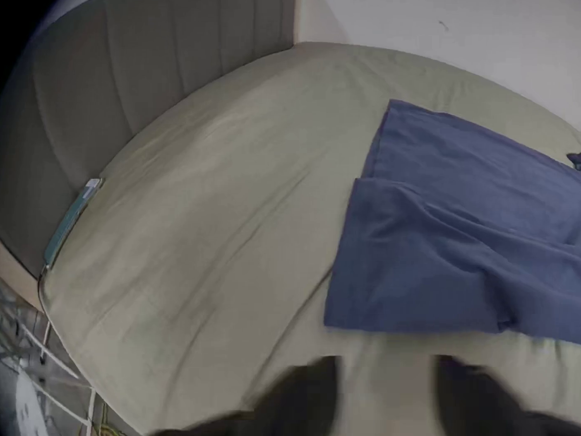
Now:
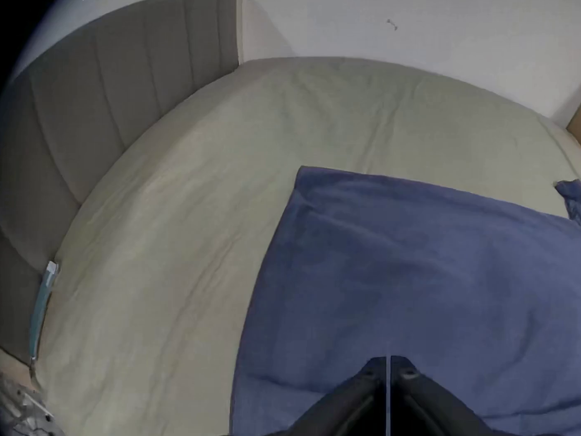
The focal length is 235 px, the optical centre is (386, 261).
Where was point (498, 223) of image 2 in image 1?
[540, 196]
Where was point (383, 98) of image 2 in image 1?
[438, 88]
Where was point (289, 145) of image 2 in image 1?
[362, 107]
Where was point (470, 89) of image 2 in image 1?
[512, 94]
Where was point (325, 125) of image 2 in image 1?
[391, 98]
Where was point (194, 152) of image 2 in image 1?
[268, 100]
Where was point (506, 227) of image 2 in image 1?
[546, 200]
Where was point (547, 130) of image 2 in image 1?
[580, 141]
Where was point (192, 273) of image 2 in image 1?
[272, 181]
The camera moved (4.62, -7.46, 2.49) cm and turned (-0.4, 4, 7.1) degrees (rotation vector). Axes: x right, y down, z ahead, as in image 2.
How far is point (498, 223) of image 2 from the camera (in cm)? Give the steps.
Match in image 1: (540, 196)
Lens distortion: too large to triangulate
Depth: about 27.6 cm
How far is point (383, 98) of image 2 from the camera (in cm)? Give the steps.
Match in image 1: (438, 88)
Lens distortion: too large to triangulate
Depth: about 43.2 cm
